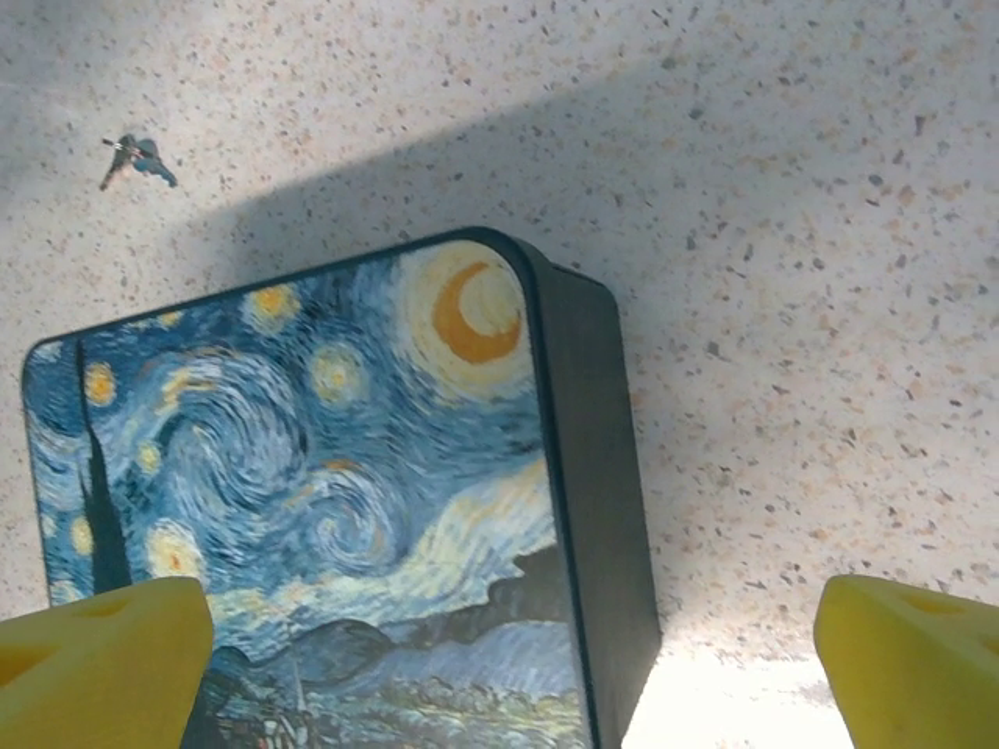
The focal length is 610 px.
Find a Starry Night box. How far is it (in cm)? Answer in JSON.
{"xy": [376, 445], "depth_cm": 13.4}
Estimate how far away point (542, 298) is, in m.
0.119
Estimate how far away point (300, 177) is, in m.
0.235
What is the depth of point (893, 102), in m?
0.155
